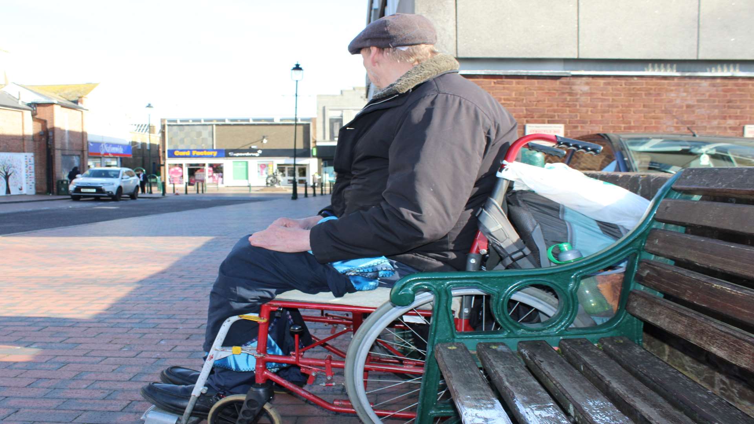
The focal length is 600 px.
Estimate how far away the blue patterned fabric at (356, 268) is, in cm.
223.0
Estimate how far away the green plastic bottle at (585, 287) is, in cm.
214.6
